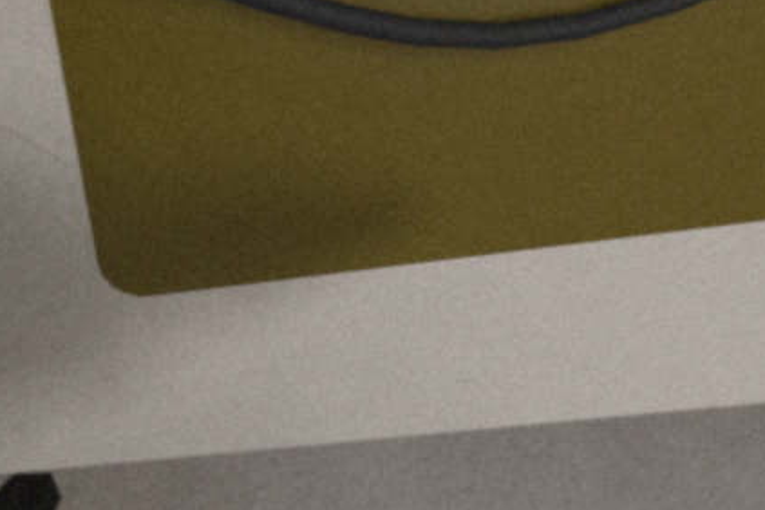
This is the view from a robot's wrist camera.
Along the gripper's forward direction, how far do the fingertips have left to pixel column 82, row 232 (millimeters)? Digits only.
49
Relative to the gripper, is pixel column 82, row 232 on the left? Yes or no?
yes
Project the fingertip-to-pixel column 230, row 172 vector onto the approach axis: how long is it (millimeters)? Digits only.
58
How far is pixel column 230, row 172 displaced sideways from the gripper fingers (millimeters)? Digits only. Positive means right.
-36
